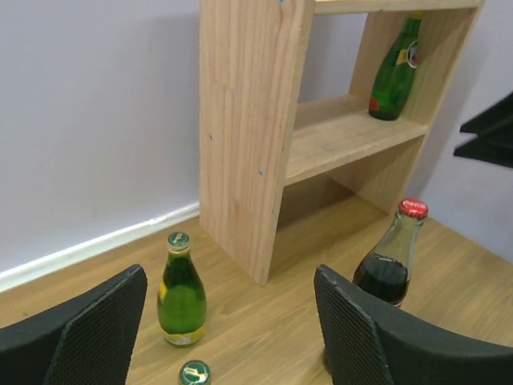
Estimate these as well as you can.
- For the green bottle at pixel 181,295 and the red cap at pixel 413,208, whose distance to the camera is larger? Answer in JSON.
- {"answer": "green bottle"}
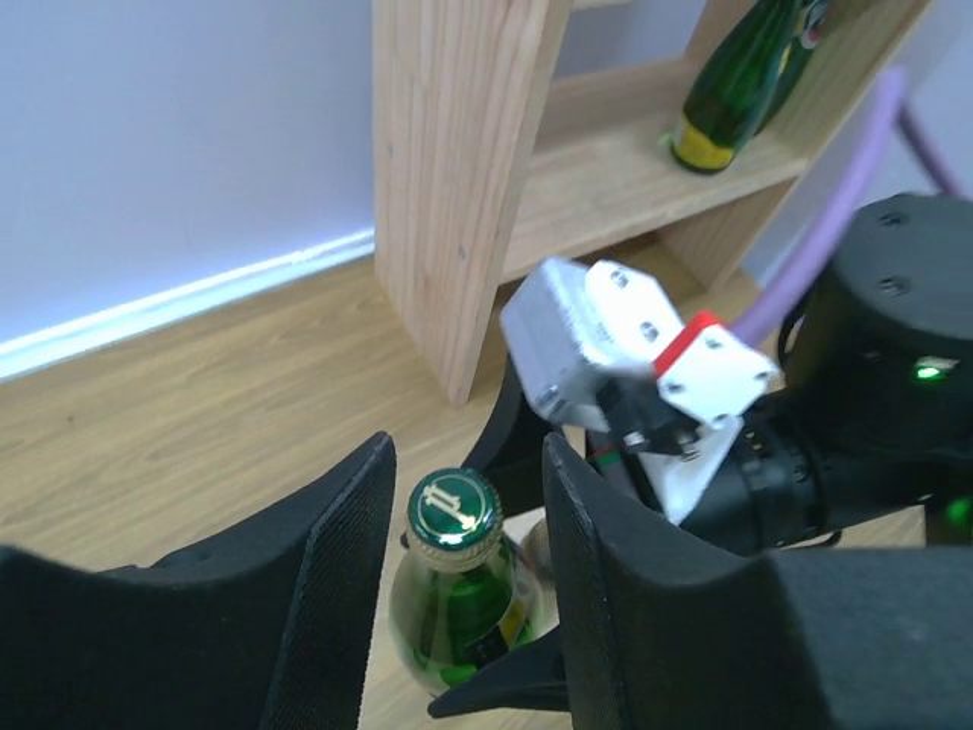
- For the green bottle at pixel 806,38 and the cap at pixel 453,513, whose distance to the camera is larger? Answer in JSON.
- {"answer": "green bottle"}
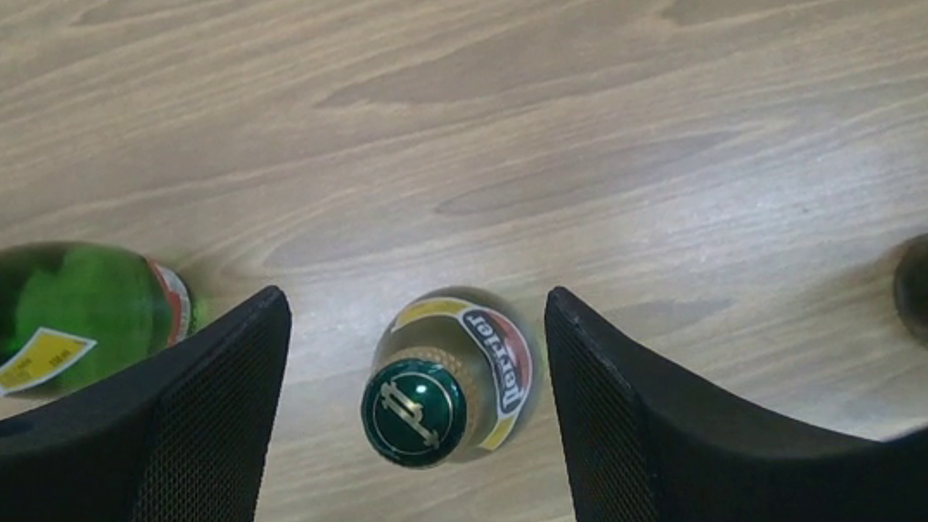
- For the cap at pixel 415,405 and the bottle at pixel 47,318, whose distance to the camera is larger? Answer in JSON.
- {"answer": "bottle"}
